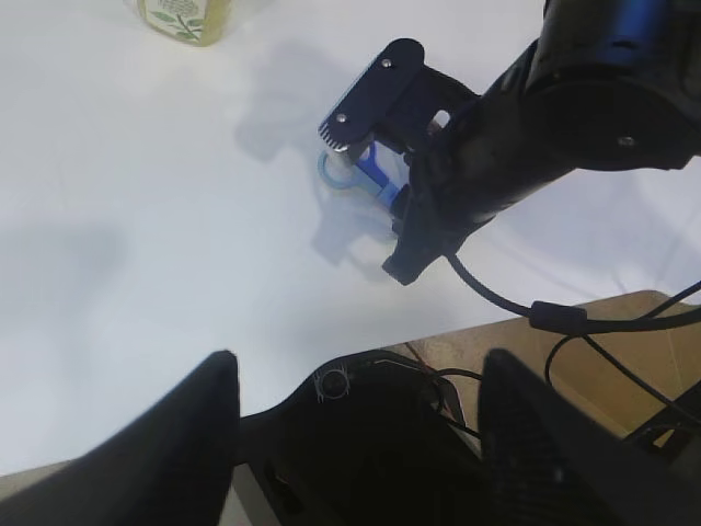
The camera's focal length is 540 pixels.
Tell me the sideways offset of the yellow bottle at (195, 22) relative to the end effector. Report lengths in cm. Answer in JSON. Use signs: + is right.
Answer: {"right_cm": -11.0}
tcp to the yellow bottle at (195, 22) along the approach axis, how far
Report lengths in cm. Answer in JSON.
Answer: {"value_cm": 29.4}
